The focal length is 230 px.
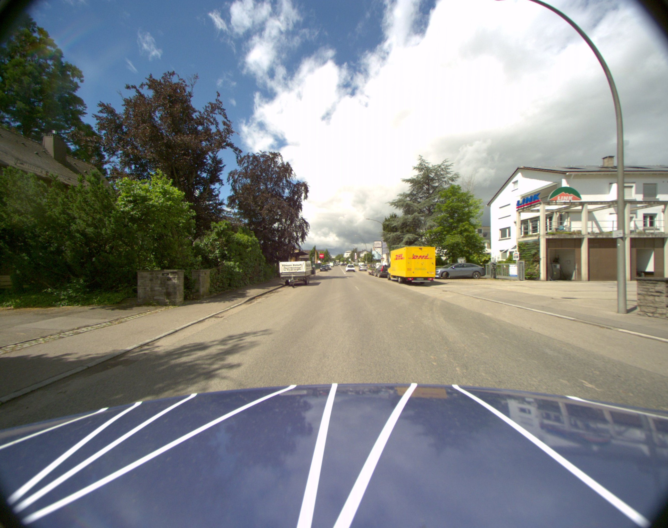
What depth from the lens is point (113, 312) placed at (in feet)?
26.5

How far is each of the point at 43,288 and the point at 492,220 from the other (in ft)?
131

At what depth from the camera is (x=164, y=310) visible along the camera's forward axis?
28.8 feet

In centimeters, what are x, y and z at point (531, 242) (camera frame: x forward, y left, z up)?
(2007, -1682, 203)

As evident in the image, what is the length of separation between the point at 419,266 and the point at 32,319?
1808 centimetres

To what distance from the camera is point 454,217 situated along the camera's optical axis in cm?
2484

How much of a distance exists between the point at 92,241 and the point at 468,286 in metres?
19.8

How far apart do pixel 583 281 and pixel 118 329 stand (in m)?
29.0

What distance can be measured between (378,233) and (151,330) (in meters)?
25.3

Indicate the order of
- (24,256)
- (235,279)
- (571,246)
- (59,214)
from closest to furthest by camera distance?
(59,214), (24,256), (235,279), (571,246)

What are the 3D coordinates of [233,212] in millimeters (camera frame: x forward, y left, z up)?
(29498, 12768, 6753)

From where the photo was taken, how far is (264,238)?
2335 cm

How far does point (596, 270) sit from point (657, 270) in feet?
16.3

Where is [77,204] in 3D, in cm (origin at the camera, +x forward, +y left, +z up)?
(775, 852, 204)

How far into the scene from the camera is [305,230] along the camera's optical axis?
80.6ft

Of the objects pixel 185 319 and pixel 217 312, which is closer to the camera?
pixel 185 319

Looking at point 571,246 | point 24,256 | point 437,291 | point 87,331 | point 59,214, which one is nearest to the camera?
point 87,331

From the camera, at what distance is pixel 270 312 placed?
8445 mm

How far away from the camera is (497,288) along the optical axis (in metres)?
15.6

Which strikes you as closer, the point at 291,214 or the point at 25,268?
the point at 25,268

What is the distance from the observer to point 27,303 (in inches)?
323

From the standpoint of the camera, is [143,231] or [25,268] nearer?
[25,268]

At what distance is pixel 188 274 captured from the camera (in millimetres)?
10474
